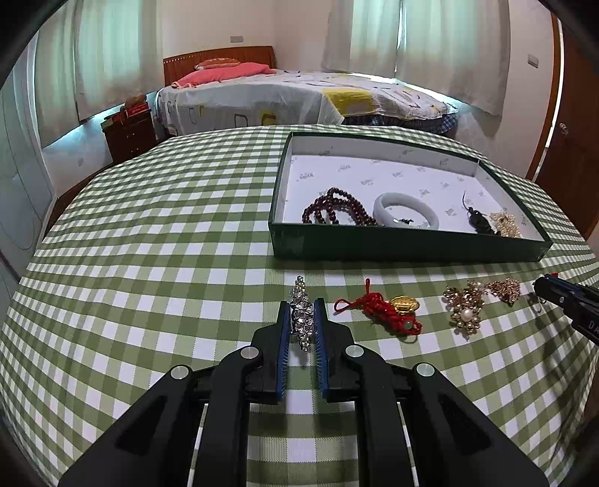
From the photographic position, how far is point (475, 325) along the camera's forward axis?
0.127 meters

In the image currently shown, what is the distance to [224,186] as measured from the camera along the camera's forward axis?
257 millimetres

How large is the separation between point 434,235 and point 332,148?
0.714 ft

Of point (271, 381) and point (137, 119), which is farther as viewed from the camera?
point (137, 119)

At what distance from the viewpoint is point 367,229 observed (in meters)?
0.150

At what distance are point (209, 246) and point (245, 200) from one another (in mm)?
72

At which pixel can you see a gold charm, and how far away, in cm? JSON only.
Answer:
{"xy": [406, 304], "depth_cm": 14.0}

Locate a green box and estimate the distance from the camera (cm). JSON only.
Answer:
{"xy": [408, 247], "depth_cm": 16.3}

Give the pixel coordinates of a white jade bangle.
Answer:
[406, 210]

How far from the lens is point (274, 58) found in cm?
208.6

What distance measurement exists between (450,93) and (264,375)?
6.215ft

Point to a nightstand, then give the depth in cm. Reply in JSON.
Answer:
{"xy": [129, 133], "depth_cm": 133.5}

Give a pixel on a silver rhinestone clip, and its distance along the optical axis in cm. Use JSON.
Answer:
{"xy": [301, 318], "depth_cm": 12.5}

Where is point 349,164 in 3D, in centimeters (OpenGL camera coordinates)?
(6.5, 11.8, -29.6)

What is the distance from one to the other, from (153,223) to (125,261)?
5.5 cm

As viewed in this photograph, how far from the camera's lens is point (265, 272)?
0.556ft

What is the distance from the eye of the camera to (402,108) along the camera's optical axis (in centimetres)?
75.3

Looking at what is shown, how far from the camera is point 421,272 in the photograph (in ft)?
0.557

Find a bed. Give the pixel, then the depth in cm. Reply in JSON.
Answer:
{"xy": [300, 94], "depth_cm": 54.3}

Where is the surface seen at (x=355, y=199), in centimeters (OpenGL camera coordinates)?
(5.1, 4.9, -21.4)

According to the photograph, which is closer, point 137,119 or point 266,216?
point 266,216

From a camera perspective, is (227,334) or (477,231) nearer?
(227,334)

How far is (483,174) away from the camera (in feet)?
0.949
